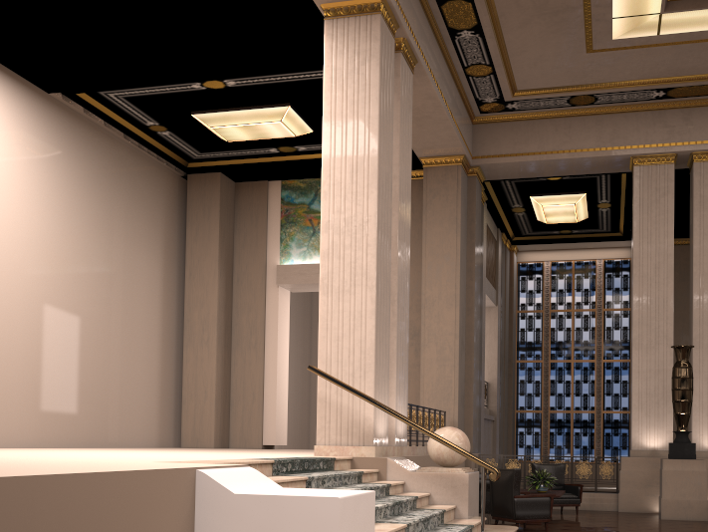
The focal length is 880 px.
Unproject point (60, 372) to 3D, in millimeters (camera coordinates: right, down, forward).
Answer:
(-4579, 1650, 13717)

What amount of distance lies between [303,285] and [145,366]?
3.48 metres

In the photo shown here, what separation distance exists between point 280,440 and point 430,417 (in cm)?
440

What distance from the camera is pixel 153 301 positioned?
1666cm

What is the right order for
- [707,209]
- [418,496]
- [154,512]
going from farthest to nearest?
[707,209] > [418,496] > [154,512]

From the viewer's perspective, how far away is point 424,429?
9.15 meters

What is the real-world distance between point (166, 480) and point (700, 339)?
41.0 feet

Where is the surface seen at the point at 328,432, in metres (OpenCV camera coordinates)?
(-0.31, 1.94, 10.12)

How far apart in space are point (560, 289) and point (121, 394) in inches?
494

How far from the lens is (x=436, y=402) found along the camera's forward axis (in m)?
15.6

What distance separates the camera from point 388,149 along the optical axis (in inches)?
437

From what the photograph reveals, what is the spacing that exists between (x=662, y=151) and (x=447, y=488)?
8.90 m

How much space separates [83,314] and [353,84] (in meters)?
6.36

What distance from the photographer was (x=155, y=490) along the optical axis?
189 inches

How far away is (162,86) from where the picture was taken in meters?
14.1

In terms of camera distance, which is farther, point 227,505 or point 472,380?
point 472,380

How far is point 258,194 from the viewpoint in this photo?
715 inches

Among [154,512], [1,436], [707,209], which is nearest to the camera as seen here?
[154,512]

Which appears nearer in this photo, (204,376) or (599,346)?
(204,376)

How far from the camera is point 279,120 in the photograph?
14.8m

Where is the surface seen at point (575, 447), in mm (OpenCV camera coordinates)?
(5792, 4709, 22415)

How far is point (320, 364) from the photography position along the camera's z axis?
406 inches

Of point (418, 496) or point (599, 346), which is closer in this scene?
point (418, 496)
